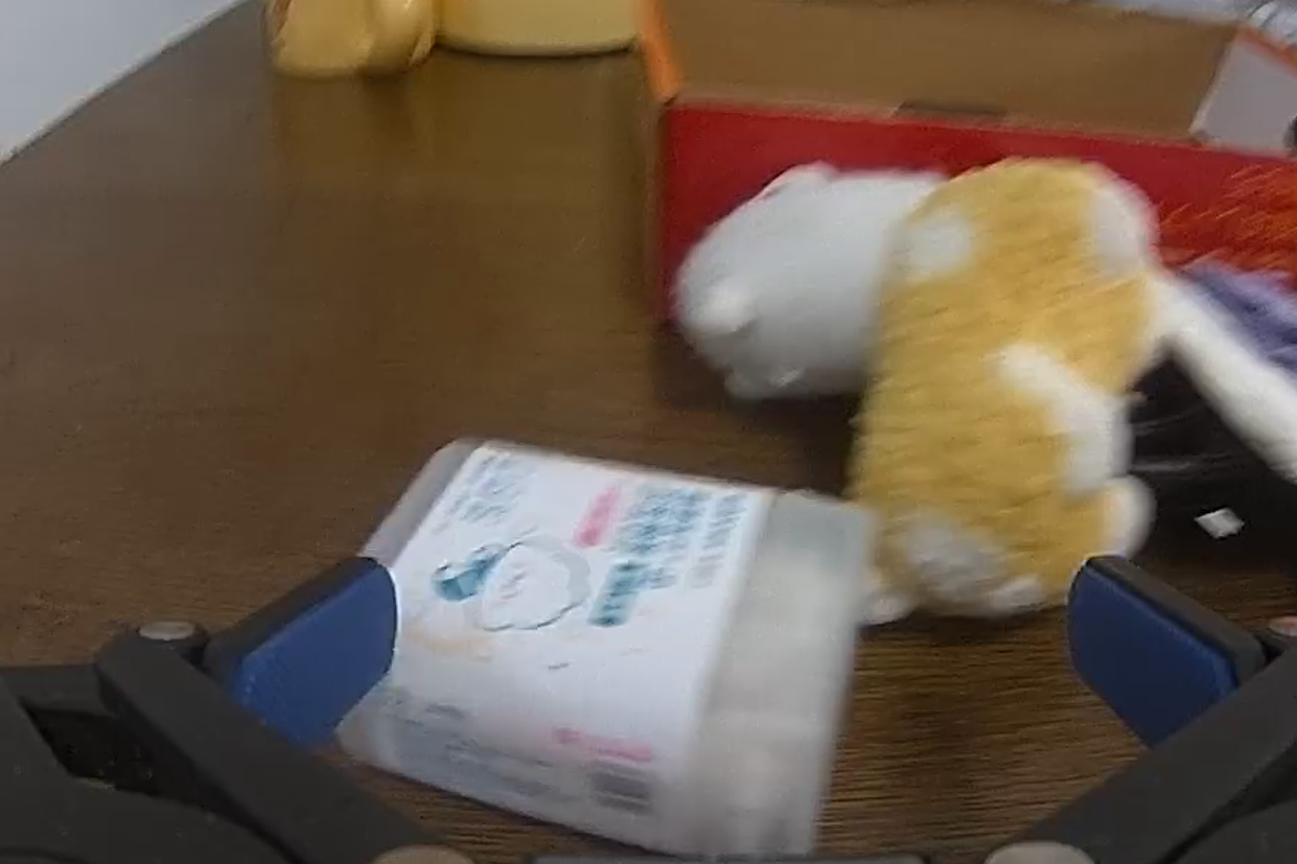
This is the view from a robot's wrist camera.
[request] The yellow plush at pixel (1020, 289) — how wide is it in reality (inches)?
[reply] The yellow plush at pixel (1020, 289) has a width of 2.1 inches.
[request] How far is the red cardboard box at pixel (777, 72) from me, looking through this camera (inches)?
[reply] Along the camera's viewing axis, the red cardboard box at pixel (777, 72) is 20.6 inches out.
